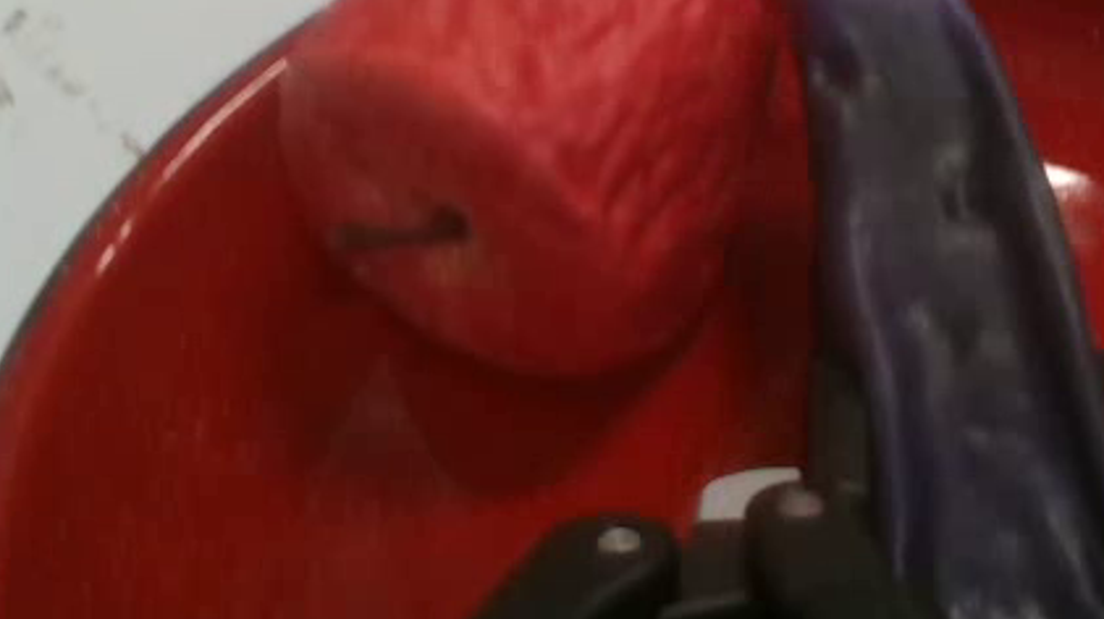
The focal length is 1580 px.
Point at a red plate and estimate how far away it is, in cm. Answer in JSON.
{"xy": [129, 578], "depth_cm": 22.1}
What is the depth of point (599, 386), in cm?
25.4
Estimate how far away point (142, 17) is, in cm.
33.9
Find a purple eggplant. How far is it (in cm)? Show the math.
Pixel: (947, 263)
Edge pixels: (821, 280), (1057, 222)
Size in the image = √((1057 − 821)² + (280 − 222)²) = 243 px
Physical size ≈ 2.8 cm
Distance = focal length × physical size / size in the image = 1580 × 2.8 / 243 = 18.2 cm
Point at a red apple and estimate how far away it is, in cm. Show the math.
Pixel: (528, 114)
Edge pixels: (297, 47), (746, 182)
Size in the image = √((746 − 297)² + (182 − 47)²) = 469 px
Physical size ≈ 6.9 cm
Distance = focal length × physical size / size in the image = 1580 × 6.9 / 469 = 23.2 cm
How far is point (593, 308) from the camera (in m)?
0.228
